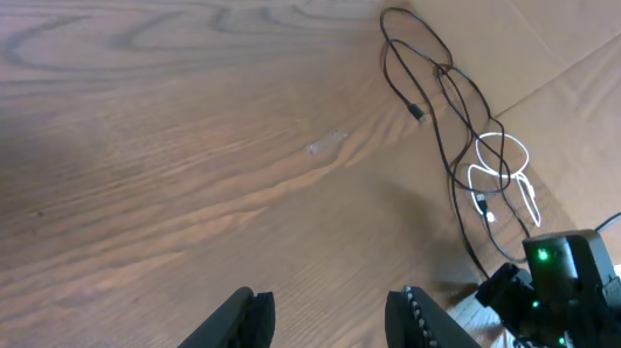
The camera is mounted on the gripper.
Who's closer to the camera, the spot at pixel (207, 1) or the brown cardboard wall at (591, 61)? spot at pixel (207, 1)
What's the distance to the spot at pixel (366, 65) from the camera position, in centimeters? 67.2
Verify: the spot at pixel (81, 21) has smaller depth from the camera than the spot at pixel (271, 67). yep
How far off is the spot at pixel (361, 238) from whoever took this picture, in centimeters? 48.4
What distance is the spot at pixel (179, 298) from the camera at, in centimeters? 34.7
